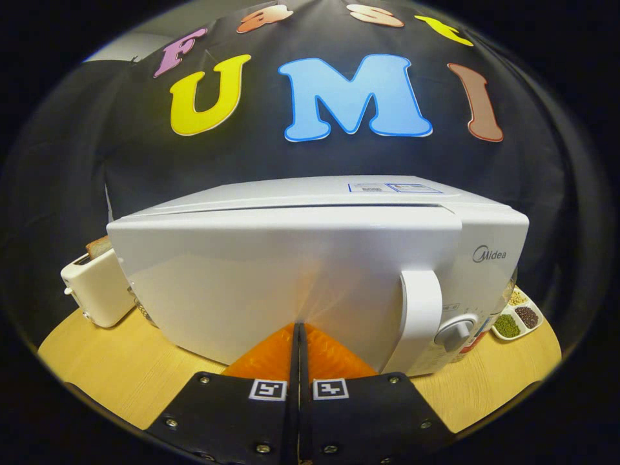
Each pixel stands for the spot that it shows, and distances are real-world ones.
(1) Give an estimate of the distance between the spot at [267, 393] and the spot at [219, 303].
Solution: 106 mm
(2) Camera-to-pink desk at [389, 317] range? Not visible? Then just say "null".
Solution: null
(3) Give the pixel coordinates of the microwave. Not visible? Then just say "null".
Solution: [285, 284]
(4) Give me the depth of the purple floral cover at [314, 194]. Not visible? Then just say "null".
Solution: null
